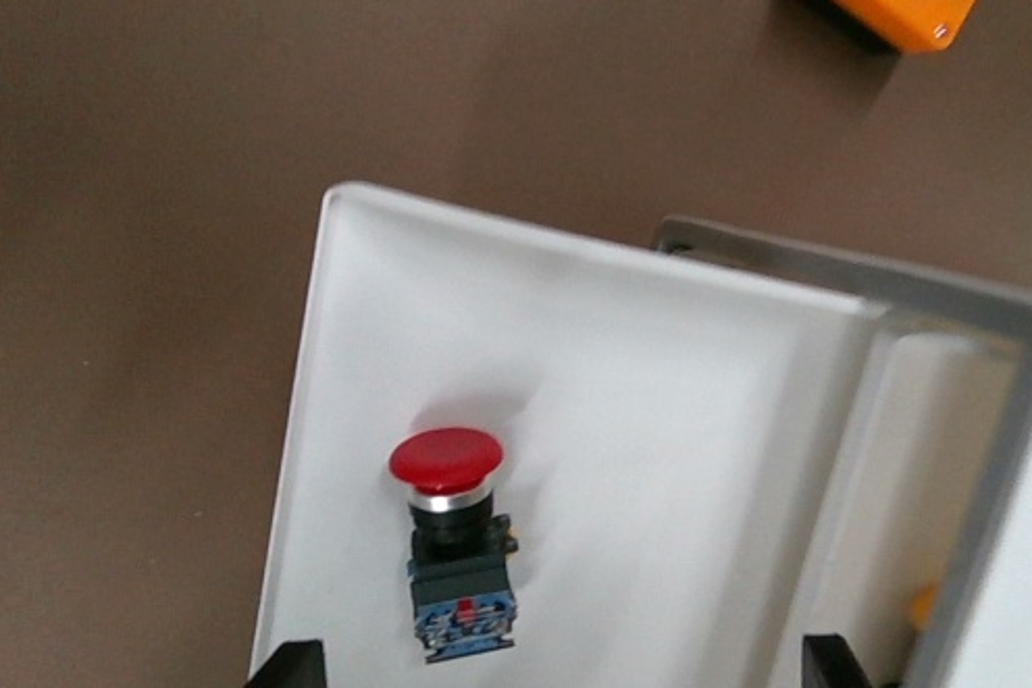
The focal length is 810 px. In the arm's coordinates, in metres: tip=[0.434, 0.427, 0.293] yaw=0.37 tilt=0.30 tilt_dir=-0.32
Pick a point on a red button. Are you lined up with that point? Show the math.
Red button: pixel (444, 460)
Spot straight below the gripper: (495, 414)
Error right in the picture ≈ -0.020 m
Error up in the picture ≈ -0.006 m
Picture right, in the arm's axes = (cos(yaw), sin(yaw)) = (cos(0.37), sin(0.37)) = (0.932, 0.362)
Picture up, in the arm's axes = (-sin(yaw), cos(yaw)) = (-0.362, 0.932)
Move = error right × picture right + error up × picture up = -0.020 × (0.932, 0.362) + (-0.006) × (-0.362, 0.932) = (-0.016, -0.013) m
New position = tip + move = (0.434, 0.427) + (-0.016, -0.013) = (0.418, 0.414) m
Length of the move = √((-0.016)² + (-0.013)²) = 0.021 m
Lined up (within 0.02 m)? 0.021 ≥ 0.02, so no
